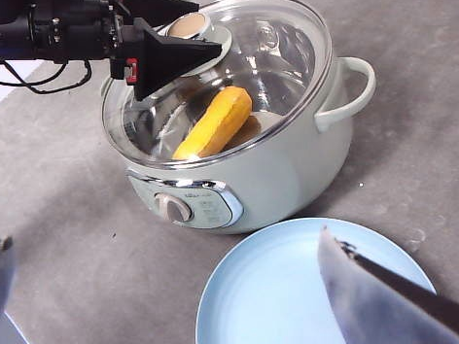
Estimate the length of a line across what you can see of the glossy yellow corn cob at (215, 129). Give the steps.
True size ~ 3.9 cm
Edge pixels: (200, 118), (229, 139)
Size in pixels = sqrt((229 - 200)**2 + (139 - 118)**2) = 36 px
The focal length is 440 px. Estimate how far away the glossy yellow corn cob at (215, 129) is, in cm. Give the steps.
Distance = focal length * true size / size in pixels = 440 * 3.9 / 36 = 47.7 cm
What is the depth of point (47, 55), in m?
0.377
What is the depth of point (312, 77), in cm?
38.8
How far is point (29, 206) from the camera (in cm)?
64.6
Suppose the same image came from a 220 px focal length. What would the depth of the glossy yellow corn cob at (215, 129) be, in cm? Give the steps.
Distance = focal length * true size / size in pixels = 220 * 3.9 / 36 = 23.8 cm
